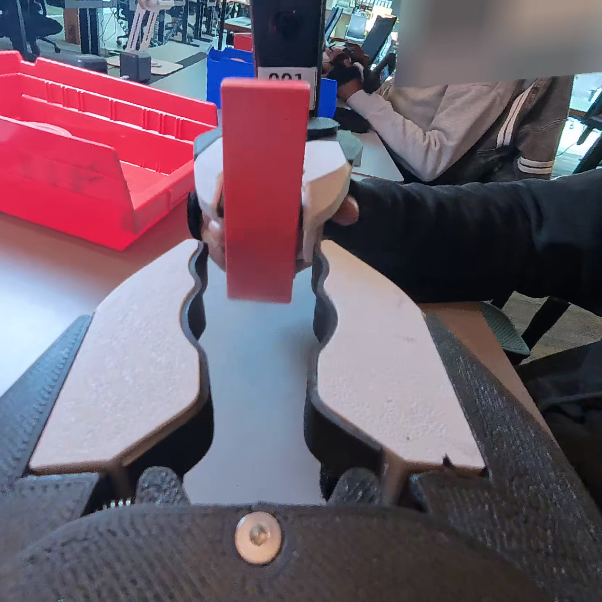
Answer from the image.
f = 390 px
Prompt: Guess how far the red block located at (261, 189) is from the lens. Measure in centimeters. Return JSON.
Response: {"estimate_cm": 14.0}

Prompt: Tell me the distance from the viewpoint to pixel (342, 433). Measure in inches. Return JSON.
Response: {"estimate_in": 2.8}

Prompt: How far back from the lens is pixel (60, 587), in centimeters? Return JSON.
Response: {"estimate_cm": 4.5}

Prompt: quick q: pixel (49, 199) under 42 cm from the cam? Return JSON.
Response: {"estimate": true}

